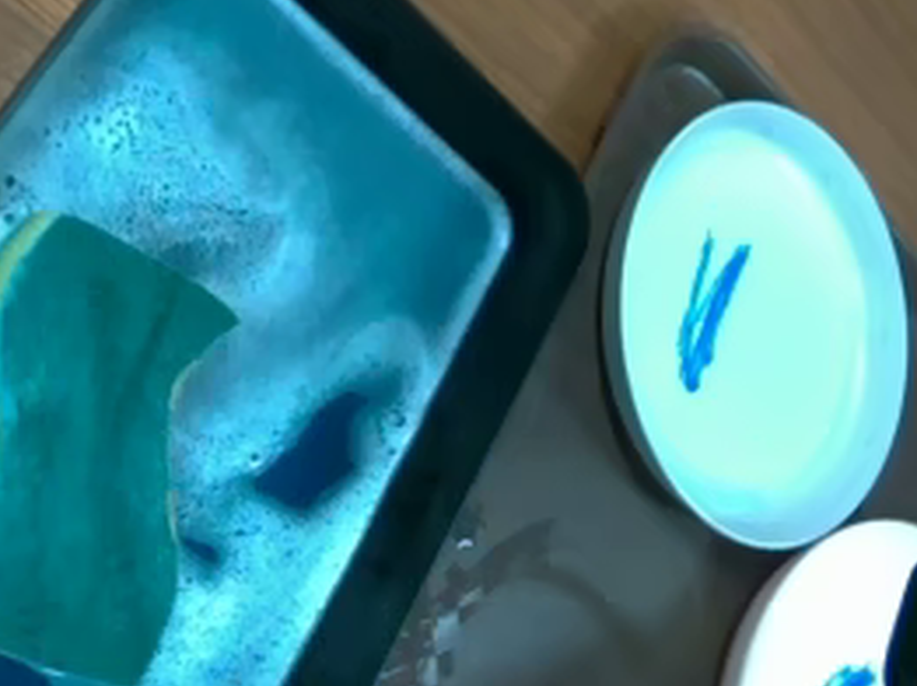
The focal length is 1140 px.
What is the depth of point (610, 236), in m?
0.452
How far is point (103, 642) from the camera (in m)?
0.328
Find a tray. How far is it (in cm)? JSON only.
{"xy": [250, 117], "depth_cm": 37.2}
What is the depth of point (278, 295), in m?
0.370
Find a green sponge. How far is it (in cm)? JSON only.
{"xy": [50, 572], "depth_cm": 32.1}
